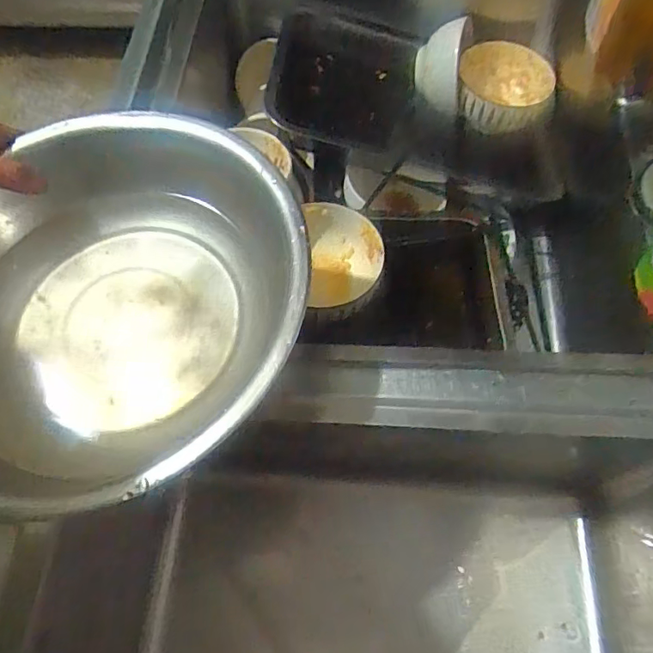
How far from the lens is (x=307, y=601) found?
491 mm

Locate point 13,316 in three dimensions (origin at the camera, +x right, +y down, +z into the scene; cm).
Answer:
(-23.2, -0.7, 39.0)

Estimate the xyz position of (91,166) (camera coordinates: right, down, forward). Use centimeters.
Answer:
(-17.7, -12.1, 39.7)

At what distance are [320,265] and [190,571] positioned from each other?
32.3 centimetres

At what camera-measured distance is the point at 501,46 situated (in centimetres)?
65.8

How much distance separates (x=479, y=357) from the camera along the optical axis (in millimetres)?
371

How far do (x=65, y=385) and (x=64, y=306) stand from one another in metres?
0.07

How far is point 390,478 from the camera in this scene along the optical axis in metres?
0.51

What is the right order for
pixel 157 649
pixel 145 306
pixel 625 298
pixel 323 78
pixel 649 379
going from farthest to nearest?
pixel 323 78
pixel 625 298
pixel 157 649
pixel 145 306
pixel 649 379

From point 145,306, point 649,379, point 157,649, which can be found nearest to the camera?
point 649,379

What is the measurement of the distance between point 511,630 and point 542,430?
0.762 feet

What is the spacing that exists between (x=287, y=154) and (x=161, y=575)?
1.397 ft

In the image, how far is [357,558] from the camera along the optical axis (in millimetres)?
501

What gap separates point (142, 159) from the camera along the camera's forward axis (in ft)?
1.31

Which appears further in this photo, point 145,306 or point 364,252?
point 364,252

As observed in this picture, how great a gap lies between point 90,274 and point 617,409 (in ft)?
1.28

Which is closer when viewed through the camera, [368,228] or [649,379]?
[649,379]

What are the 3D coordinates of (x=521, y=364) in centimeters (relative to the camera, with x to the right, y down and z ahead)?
(13.5, 2.6, 36.4)

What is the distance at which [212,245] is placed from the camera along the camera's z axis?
16.51 inches

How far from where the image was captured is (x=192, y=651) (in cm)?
46.6

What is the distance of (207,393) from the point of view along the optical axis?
0.36 meters

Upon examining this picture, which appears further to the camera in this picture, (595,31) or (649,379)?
(595,31)

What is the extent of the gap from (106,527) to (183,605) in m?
0.10
